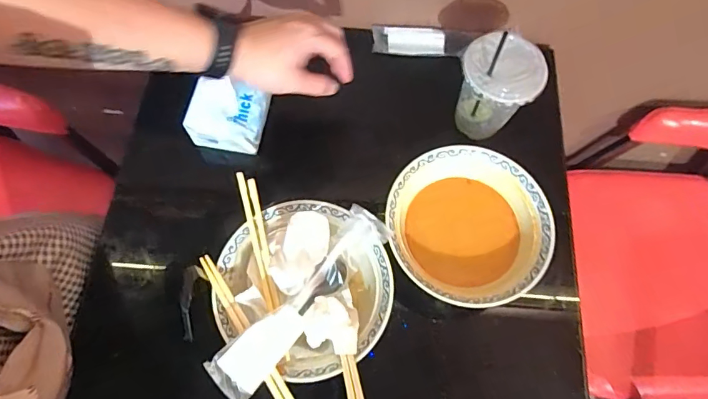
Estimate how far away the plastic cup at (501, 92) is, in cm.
57.3
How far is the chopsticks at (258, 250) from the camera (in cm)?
48.1
